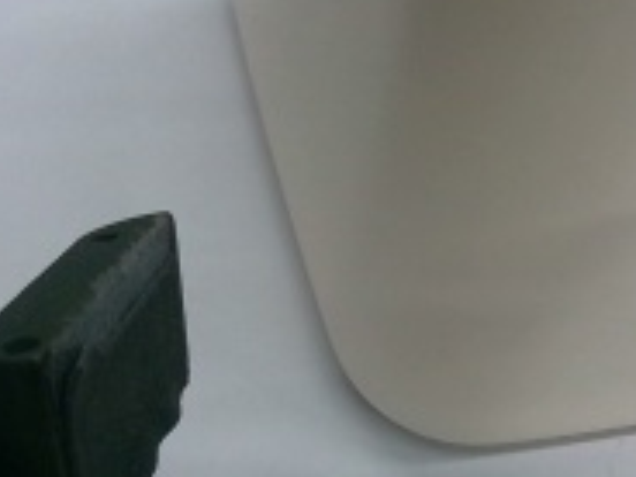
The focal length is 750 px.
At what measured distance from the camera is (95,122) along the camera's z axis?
245 mm

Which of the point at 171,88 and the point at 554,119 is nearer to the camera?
the point at 554,119

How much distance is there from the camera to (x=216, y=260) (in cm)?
20.7

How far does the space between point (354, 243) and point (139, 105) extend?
13.3 cm

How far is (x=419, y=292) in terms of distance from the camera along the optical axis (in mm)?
134

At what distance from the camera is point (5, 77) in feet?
0.842

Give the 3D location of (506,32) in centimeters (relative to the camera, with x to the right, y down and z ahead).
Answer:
(2.5, -2.7, 9.8)

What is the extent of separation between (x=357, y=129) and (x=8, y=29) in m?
0.188

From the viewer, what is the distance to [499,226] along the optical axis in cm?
11.8

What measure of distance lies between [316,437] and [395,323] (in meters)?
0.043

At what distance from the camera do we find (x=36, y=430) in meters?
0.074

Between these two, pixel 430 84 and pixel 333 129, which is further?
pixel 333 129

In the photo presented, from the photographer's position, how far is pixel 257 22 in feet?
0.784

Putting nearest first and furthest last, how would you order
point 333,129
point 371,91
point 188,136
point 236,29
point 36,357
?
1. point 36,357
2. point 371,91
3. point 333,129
4. point 188,136
5. point 236,29

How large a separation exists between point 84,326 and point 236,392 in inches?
3.97

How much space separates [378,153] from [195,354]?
0.081m

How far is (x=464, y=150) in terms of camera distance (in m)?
0.112

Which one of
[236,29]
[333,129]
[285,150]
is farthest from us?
[236,29]

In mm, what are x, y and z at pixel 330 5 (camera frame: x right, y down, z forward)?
(3, -45, 148)

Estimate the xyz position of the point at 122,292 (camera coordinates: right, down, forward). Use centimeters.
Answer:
(-2.3, 0.6, 9.0)

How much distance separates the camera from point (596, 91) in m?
0.099

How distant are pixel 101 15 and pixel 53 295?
230 millimetres

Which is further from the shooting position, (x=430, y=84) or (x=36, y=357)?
(x=430, y=84)
